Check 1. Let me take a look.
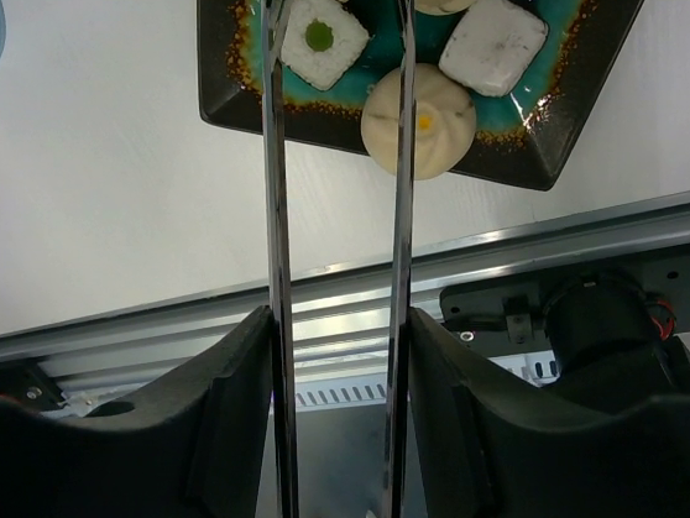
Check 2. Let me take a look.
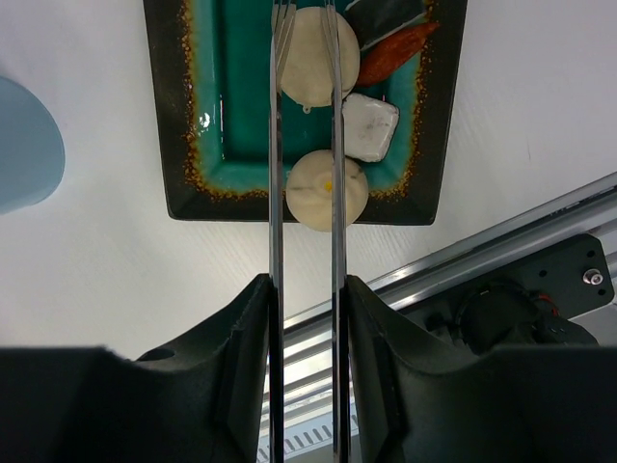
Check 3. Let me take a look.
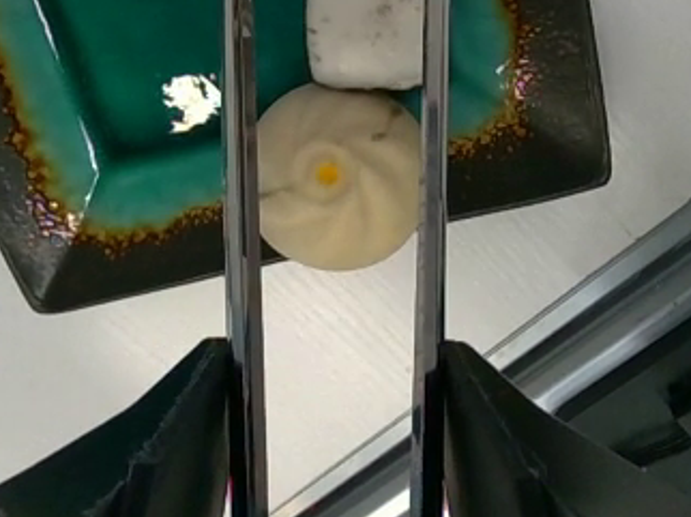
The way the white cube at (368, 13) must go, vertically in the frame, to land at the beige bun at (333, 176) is down.
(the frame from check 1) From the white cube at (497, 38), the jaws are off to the left as seen in the photo.
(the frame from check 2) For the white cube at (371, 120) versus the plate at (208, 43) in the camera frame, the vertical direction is down.
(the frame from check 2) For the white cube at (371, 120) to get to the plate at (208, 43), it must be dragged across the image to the left.
